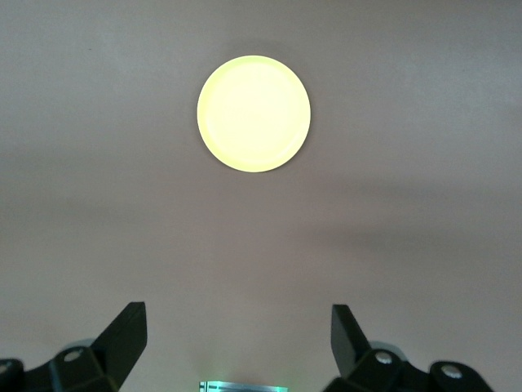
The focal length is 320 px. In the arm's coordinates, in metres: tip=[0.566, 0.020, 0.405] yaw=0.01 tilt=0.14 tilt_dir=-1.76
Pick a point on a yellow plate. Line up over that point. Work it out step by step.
Yellow plate: at (253, 104)
Going straight down, the gripper lands at: (260, 174)
Offset right in the picture ~ -0.010 m
Offset up in the picture ~ 0.119 m
Picture right, in the arm's axes = (cos(yaw), sin(yaw)) = (cos(0.01), sin(0.01)) = (1.000, 0.010)
Picture up, in the arm's axes = (-sin(yaw), cos(yaw)) = (-0.010, 1.000)
Move = offset right * picture right + offset up * picture up = -0.010 * (1.000, 0.010) + 0.119 * (-0.010, 1.000) = (-0.011, 0.119) m
Target = tip + move = (0.566, 0.020) + (-0.011, 0.119) = (0.555, 0.139) m
Distance to move = sqrt((-0.011)**2 + 0.119**2) = 0.120 m
Lined up already (within 0.02 m)? 0.120 >= 0.02, so no
